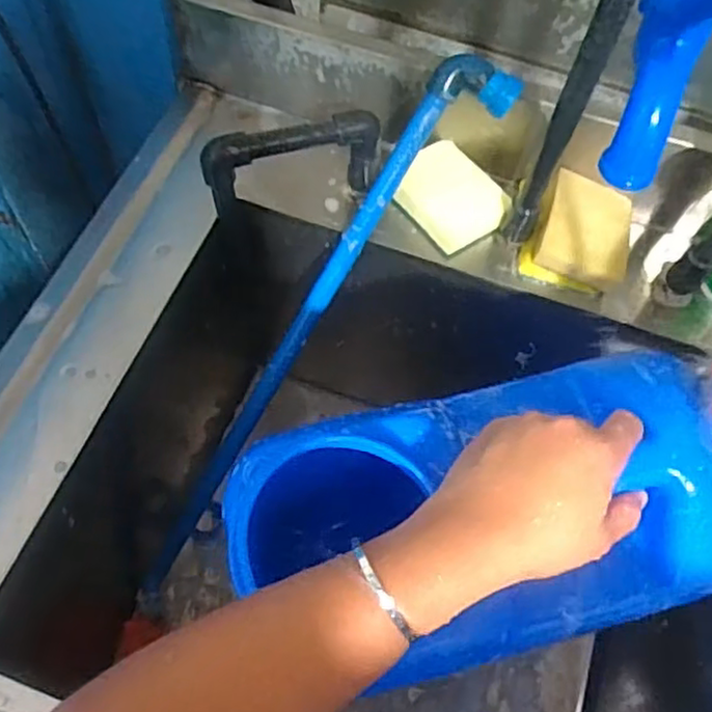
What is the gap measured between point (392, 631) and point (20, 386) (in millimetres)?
390

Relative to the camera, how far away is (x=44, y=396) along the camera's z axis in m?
0.558

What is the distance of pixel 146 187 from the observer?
2.176ft

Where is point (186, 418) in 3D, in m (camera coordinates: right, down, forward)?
(-0.205, 0.076, 0.841)

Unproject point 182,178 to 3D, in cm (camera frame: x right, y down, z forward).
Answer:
(-16.8, -17.2, 67.5)

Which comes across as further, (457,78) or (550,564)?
(457,78)

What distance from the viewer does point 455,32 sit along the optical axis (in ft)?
2.415

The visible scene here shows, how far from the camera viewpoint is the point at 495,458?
359 mm

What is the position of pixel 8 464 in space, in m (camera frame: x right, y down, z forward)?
(-0.263, 0.082, 0.529)

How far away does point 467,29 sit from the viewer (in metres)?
0.725

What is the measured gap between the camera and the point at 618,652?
30.35 inches

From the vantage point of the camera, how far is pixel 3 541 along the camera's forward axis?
501mm

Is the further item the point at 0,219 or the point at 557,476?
the point at 0,219

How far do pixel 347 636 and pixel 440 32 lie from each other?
64.6 centimetres

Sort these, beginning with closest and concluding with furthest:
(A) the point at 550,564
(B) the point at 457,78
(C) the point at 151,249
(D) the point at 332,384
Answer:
(A) the point at 550,564
(B) the point at 457,78
(C) the point at 151,249
(D) the point at 332,384

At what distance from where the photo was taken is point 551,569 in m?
0.343

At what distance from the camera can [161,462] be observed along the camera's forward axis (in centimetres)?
84.0

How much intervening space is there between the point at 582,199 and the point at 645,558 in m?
0.333

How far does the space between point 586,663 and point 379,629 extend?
0.619 meters

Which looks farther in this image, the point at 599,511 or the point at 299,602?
the point at 599,511

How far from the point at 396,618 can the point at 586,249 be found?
392 millimetres

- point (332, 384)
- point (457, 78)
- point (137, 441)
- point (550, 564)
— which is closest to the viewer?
point (550, 564)

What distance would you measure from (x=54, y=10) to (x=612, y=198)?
604 mm
